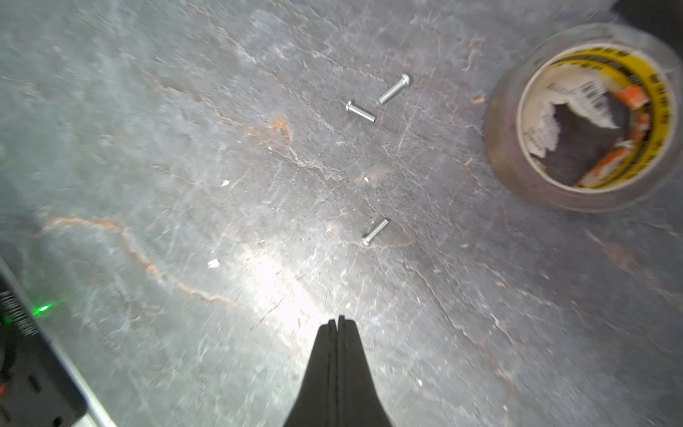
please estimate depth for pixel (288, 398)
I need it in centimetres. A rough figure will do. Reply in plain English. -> The range from the camera to pixel (288, 398) is 18cm.
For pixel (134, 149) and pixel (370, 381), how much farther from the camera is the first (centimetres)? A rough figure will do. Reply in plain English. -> The difference in camera distance, pixel (134, 149) minus pixel (370, 381), is 12cm.
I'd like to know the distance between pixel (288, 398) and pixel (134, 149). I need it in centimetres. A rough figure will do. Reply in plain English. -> In the real scene, pixel (288, 398) and pixel (134, 149) are separated by 22cm, point to point.
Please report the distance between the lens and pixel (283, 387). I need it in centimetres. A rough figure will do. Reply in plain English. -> The distance between the lens and pixel (283, 387) is 18cm.
